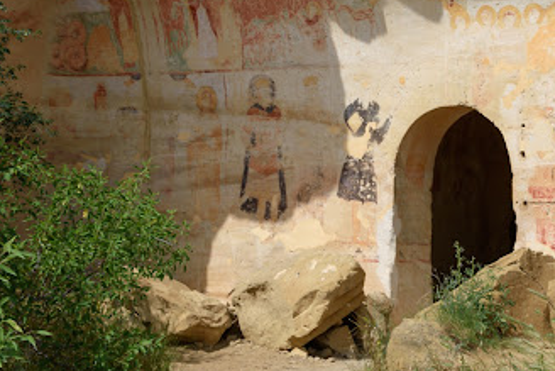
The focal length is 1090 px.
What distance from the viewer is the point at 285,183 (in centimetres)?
1075

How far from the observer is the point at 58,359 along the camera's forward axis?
5639 millimetres

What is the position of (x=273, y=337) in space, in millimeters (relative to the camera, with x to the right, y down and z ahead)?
(-20, 1150, 8448)

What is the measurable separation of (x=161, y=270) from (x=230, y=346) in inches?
106

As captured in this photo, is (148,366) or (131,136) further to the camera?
(131,136)

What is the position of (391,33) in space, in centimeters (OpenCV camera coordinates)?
(107, -143, 1014)

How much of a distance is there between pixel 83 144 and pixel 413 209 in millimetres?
3686

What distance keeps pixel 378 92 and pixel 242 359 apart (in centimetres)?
323

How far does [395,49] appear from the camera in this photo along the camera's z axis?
10.1 meters

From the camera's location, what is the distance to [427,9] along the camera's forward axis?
32.7 feet

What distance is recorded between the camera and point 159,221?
5.96 meters

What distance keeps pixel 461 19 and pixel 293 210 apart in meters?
2.49

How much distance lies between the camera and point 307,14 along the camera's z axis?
34.4 feet

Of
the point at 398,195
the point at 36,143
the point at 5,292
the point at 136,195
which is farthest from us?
the point at 398,195

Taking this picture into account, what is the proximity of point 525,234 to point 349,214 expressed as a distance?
68.8 inches

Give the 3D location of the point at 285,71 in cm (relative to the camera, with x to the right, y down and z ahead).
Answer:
(8, -111, 1069)

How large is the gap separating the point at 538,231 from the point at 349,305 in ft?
6.54

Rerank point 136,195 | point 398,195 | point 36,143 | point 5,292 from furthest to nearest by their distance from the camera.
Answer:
point 398,195 > point 36,143 > point 136,195 > point 5,292

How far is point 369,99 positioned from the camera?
10.3 meters

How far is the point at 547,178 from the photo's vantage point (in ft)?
30.8

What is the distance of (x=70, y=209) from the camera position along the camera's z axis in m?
6.04

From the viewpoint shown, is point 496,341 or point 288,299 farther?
point 288,299

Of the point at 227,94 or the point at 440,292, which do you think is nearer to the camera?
the point at 440,292
